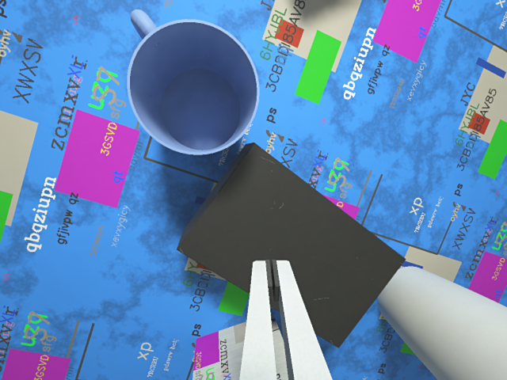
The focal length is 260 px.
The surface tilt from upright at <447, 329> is 3°.
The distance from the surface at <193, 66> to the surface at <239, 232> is 14.1cm.
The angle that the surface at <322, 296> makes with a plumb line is 90°.
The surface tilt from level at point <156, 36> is 89°.
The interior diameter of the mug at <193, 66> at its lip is 7.2cm.
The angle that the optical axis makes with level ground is 78°.
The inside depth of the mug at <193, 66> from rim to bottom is 7.9cm.
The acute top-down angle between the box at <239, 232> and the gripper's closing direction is 37°.
